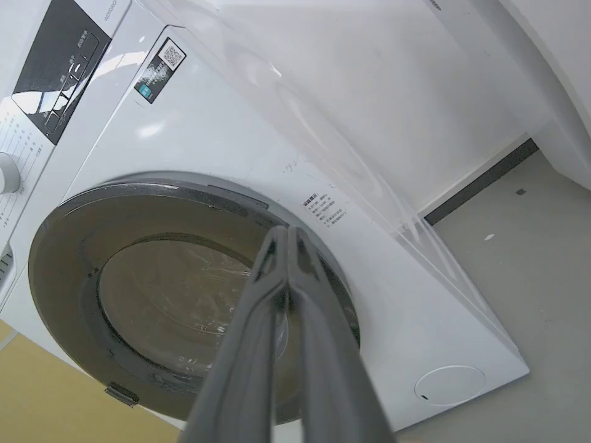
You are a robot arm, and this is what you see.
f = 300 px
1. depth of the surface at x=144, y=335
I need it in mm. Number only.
521
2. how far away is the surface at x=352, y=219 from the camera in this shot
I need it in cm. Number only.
36.7
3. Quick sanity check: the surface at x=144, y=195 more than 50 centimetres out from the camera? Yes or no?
No.
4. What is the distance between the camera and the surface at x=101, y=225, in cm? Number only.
36.9
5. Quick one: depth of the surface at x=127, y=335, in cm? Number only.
50.8
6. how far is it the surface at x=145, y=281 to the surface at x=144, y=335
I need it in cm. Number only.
11.2
